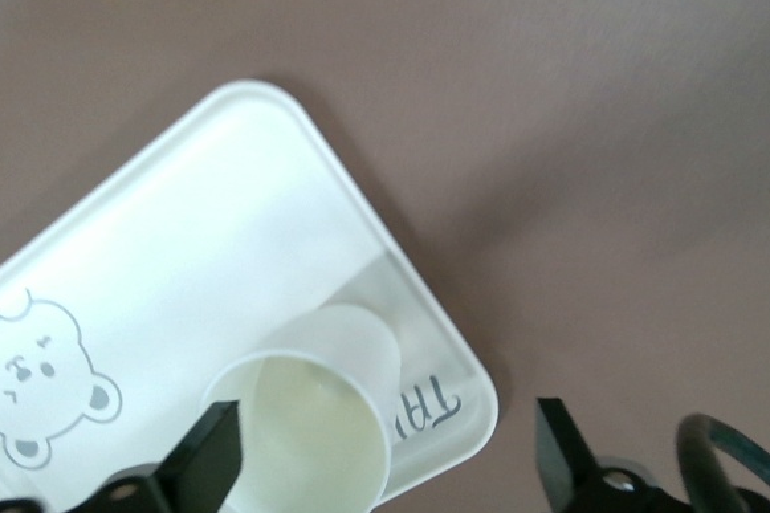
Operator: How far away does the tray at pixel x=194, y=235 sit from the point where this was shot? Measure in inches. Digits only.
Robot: 10.4
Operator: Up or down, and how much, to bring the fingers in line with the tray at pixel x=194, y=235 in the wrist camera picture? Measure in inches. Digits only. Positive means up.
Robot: 1.6
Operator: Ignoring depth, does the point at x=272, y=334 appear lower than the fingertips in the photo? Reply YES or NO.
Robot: NO
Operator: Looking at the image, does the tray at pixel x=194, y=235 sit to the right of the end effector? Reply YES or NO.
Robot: NO
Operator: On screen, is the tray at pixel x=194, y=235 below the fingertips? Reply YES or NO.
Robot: NO
